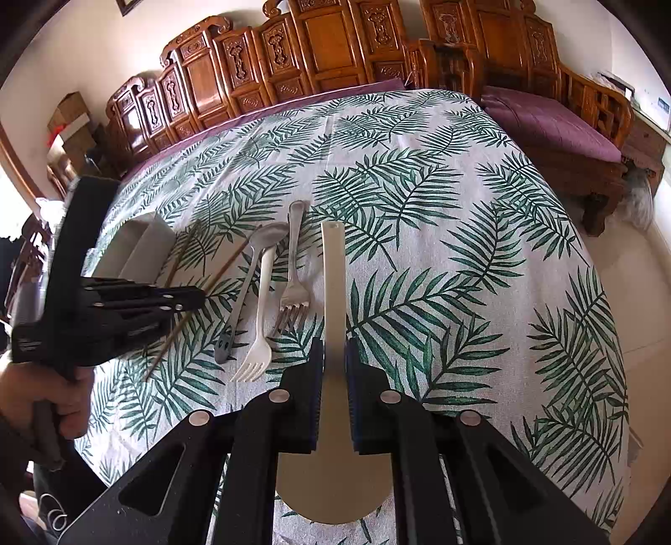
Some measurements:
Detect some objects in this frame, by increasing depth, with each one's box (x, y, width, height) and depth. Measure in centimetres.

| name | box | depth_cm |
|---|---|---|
| white plastic fork | [231, 246, 45, 136] | 19.4 |
| metal fork | [275, 200, 35, 133] | 21.7 |
| metal spoon | [214, 222, 75, 143] | 26.7 |

